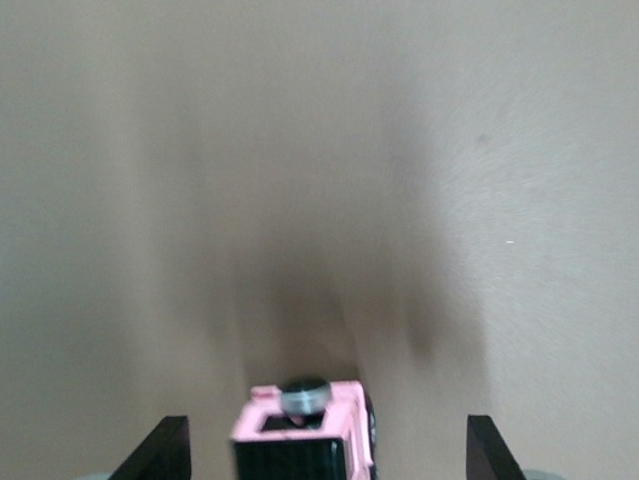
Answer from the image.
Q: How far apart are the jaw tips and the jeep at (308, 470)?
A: 0.8 in.
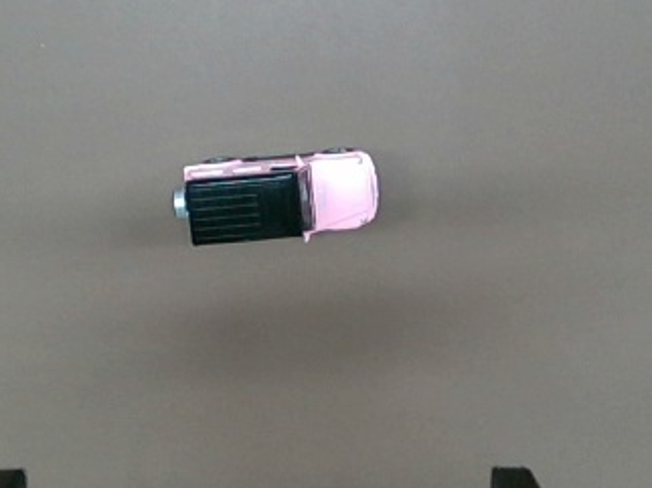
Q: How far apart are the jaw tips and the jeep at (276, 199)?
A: 12.9 in.
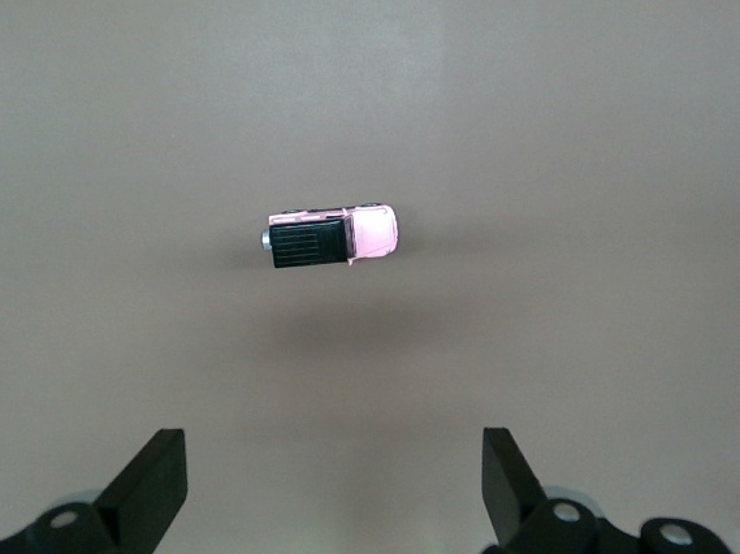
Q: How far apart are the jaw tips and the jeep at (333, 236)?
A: 12.5 in.
